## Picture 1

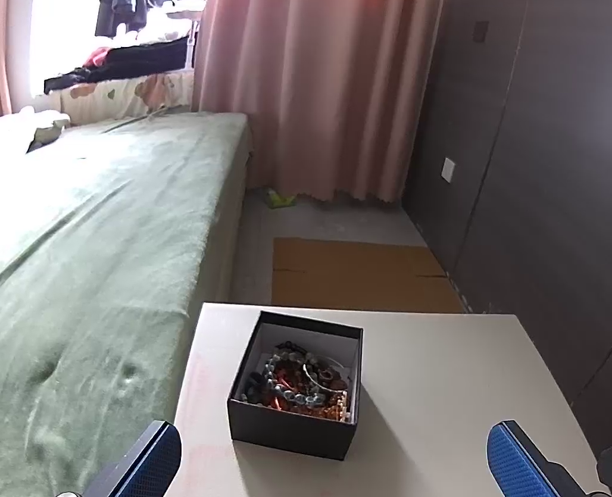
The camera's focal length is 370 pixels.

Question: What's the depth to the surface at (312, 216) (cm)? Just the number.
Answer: 169.2

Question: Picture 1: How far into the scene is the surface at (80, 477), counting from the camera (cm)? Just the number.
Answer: 22.2

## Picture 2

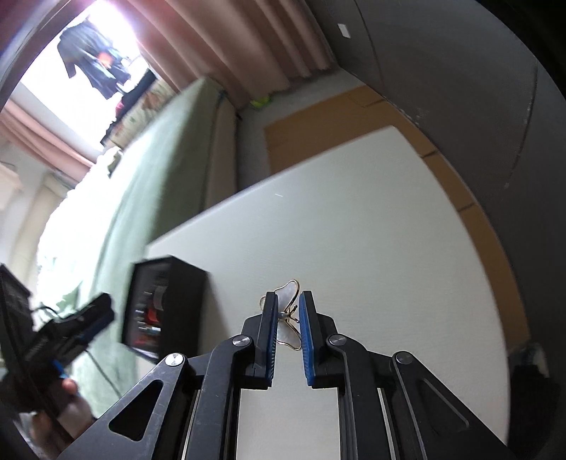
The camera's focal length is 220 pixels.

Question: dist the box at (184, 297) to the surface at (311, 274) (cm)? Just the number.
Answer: 13.3

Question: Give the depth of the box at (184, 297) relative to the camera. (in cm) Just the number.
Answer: 20.6

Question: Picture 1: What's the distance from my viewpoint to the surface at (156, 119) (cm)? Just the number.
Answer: 145.0

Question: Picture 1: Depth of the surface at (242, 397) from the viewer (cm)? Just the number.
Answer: 28.7

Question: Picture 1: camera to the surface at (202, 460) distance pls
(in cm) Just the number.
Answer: 25.9

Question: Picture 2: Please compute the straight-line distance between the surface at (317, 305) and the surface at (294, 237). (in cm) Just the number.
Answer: 7.0

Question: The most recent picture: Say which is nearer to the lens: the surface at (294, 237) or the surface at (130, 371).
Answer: surface at (294, 237)

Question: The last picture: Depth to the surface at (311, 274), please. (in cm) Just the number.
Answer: 18.4

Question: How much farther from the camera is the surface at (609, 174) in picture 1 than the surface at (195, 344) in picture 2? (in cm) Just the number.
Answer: 38.1

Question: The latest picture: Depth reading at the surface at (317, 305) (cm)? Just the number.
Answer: 17.1

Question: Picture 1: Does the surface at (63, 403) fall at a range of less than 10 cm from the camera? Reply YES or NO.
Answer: NO

